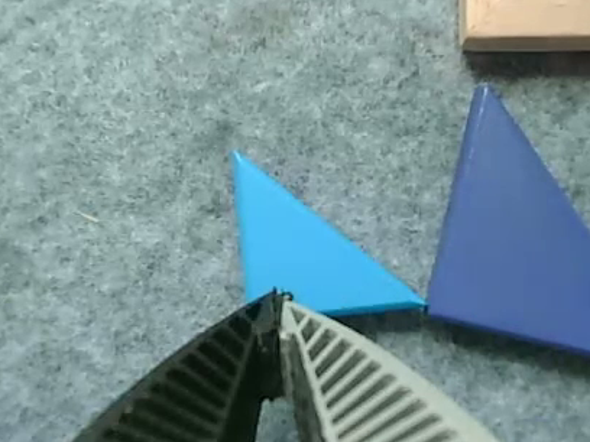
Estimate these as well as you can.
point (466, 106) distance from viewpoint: 13.4 cm.
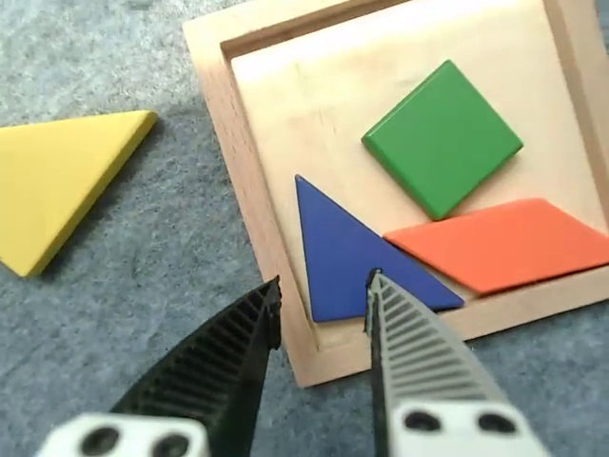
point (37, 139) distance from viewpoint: 13.4 cm.
